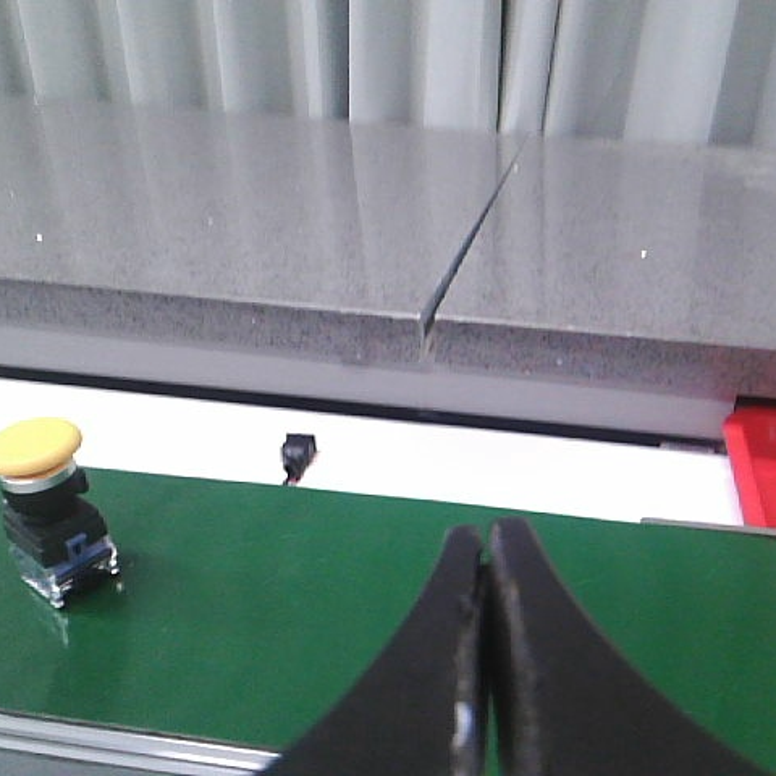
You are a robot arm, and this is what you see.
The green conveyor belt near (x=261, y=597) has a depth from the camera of 0.352 metres.
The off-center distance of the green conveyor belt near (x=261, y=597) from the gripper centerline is 0.099 metres left.
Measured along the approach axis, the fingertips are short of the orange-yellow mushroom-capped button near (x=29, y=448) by 0.196 metres.
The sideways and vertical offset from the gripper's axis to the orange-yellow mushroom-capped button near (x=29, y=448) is 0.184 metres left and 0.072 metres down.
